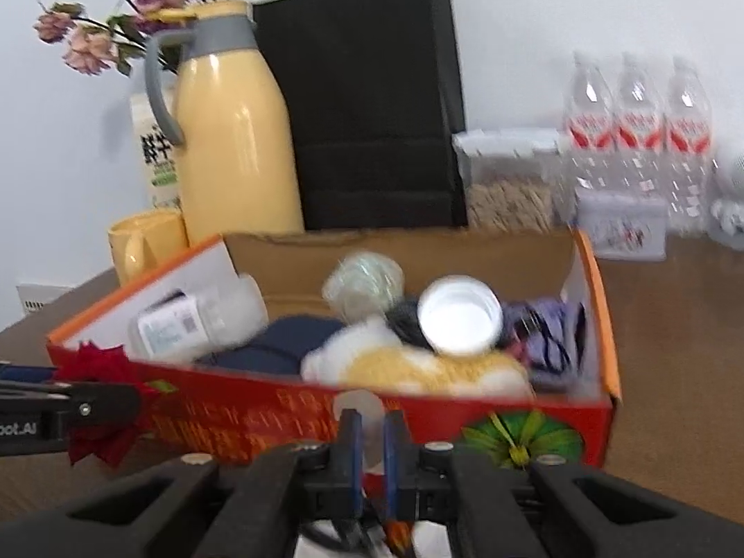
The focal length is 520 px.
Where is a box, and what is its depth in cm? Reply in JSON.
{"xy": [229, 417], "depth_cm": 24.6}
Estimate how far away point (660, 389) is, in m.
0.29
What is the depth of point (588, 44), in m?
0.54
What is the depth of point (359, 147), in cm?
59.6
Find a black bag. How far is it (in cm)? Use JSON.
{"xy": [364, 57], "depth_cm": 55.1}
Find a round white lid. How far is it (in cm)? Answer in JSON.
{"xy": [457, 311], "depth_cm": 25.7}
